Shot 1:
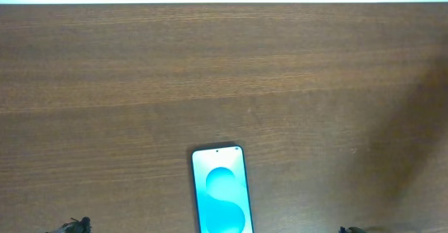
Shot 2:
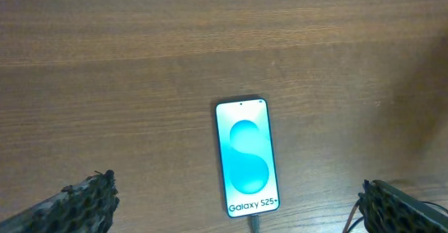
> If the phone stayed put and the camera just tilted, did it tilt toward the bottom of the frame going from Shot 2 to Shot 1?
no
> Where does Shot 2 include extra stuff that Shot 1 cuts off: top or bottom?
bottom
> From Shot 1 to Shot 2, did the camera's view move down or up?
down
